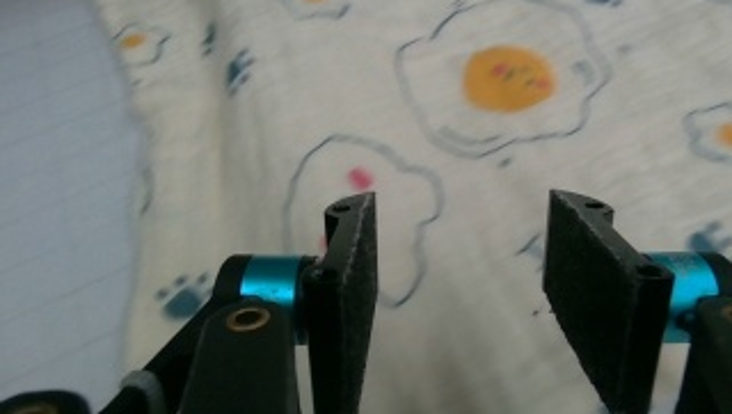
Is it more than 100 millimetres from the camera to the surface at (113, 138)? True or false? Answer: true
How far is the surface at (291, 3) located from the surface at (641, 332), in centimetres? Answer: 20.9 centimetres
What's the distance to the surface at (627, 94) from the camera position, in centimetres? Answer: 17.2 centimetres
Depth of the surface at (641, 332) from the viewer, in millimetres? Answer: 64 millimetres
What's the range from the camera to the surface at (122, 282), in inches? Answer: 6.4 inches
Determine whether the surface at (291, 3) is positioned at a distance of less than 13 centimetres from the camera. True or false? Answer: false
